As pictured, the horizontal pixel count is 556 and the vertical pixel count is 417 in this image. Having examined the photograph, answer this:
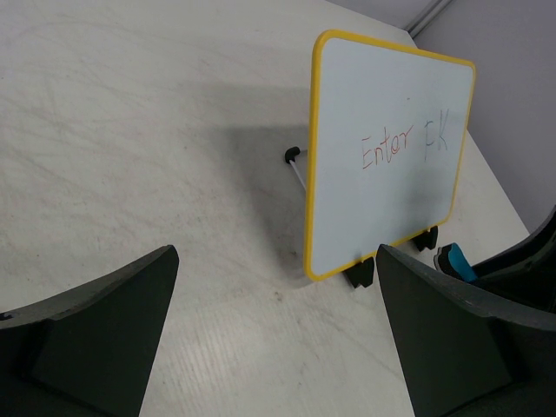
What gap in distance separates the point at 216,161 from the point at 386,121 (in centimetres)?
16.9

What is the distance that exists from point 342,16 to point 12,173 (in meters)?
0.62

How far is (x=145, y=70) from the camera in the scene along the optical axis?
1.125 feet

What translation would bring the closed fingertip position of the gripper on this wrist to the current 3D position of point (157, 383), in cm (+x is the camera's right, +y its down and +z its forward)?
(-8.2, 9.9, 8.1)

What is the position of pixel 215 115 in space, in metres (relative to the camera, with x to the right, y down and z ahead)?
(-0.070, -0.106, 0.366)

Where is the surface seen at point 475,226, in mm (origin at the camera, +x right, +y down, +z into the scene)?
(334, 21, 579)

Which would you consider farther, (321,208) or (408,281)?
(321,208)

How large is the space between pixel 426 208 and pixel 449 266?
0.09 meters

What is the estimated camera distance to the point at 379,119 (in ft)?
1.04

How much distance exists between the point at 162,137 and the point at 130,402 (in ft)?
0.85

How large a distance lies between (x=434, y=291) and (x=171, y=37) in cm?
40.0

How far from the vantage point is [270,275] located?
316 mm

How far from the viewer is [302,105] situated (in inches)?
18.01

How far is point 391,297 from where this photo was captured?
132 mm

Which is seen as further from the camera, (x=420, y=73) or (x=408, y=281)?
(x=420, y=73)

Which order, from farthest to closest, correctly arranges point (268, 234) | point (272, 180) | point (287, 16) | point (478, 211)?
1. point (478, 211)
2. point (287, 16)
3. point (272, 180)
4. point (268, 234)

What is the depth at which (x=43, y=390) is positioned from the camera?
0.220 ft

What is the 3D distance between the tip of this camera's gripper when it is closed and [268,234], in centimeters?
18.7

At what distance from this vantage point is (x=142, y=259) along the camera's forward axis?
0.12m

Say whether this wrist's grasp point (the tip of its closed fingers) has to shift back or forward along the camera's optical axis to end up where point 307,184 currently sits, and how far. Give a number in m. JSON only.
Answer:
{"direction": "forward", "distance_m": 0.127}

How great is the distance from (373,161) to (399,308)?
0.23 meters

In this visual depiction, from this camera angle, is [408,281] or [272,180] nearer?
[408,281]

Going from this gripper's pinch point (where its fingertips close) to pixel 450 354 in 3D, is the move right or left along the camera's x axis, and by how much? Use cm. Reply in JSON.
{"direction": "right", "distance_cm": 4.5}

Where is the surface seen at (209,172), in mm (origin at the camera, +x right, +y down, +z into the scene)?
(-69, -40, 331)

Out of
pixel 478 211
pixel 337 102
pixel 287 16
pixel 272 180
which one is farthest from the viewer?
pixel 478 211

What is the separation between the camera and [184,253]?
0.28 meters

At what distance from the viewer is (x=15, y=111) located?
259 millimetres
